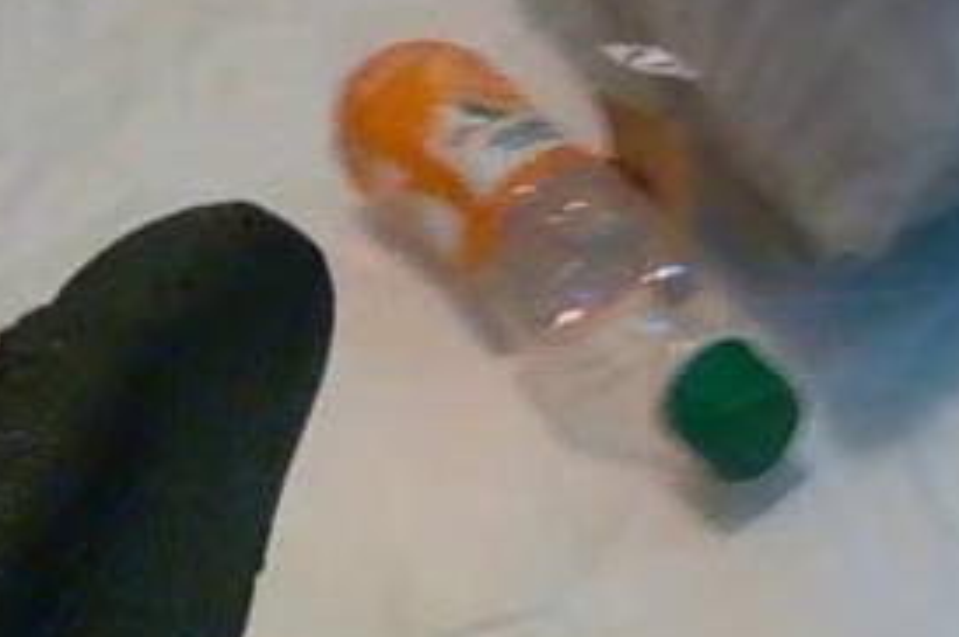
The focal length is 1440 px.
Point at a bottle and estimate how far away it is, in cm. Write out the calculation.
Position in the image: (635, 355)
Edge pixels: (498, 323), (646, 200)
Apparent span = √((646 - 498)² + (323 - 200)²) = 192 px
True span ≈ 5.5 cm
Distance = focal length · true span / apparent span = 1440 · 5.5 / 192 = 41.2 cm
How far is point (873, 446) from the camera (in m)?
0.358
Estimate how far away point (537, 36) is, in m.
0.535
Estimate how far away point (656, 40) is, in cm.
39.9
